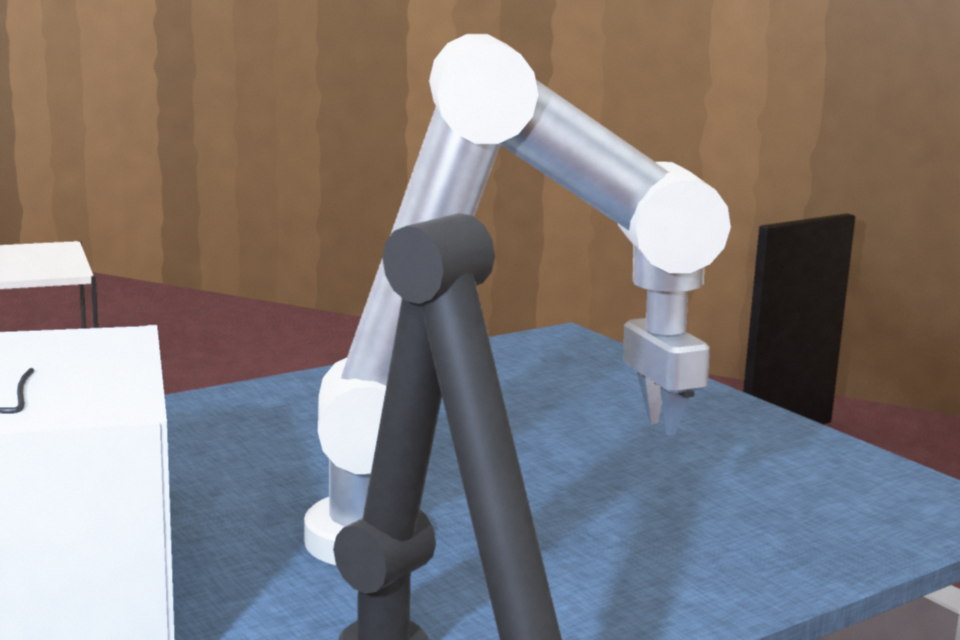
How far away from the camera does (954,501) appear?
5.200 feet

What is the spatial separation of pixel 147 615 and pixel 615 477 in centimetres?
67.2

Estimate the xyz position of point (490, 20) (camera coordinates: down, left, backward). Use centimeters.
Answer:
(-96.7, -3.4, -429.2)

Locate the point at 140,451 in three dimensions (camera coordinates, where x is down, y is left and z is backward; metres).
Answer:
(0.106, 0.274, -1.075)

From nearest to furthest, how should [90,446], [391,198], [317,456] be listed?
[90,446] → [317,456] → [391,198]

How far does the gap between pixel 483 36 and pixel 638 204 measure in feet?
0.740

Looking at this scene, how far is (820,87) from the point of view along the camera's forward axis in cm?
392.4

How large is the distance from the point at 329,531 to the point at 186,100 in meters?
3.737

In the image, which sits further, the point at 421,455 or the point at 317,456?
the point at 317,456

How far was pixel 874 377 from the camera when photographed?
4074 millimetres

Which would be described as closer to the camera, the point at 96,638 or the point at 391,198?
the point at 96,638

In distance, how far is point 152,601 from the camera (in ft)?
3.657

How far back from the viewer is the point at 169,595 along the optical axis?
1121 millimetres

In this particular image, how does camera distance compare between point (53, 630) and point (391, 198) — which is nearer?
point (53, 630)

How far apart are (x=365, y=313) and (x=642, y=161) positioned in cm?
31.5

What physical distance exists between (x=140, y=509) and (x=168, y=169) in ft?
13.230

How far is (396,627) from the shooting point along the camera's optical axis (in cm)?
115.1

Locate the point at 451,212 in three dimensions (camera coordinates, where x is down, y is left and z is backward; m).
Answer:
(-0.105, 0.028, -1.293)

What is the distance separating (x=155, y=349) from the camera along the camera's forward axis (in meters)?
1.251

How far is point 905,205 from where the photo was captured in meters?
3.909

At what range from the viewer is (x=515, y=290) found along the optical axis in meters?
4.498

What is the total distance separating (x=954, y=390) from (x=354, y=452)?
3.069 m

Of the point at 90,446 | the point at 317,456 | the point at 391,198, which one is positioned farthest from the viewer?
the point at 391,198
